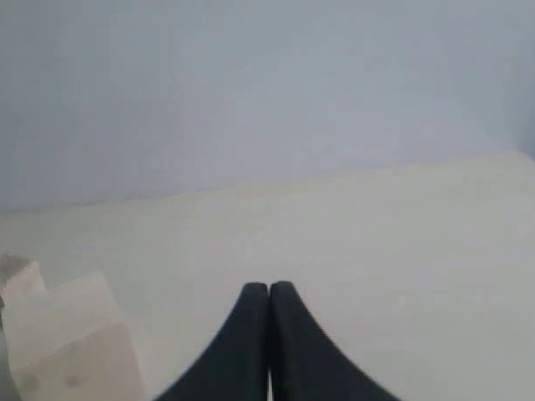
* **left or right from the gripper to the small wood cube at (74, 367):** Left
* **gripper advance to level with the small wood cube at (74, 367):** 15.3 centimetres
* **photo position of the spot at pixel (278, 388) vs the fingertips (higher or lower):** Lower
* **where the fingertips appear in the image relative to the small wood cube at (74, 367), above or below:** Above
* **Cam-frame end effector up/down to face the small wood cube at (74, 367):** Down
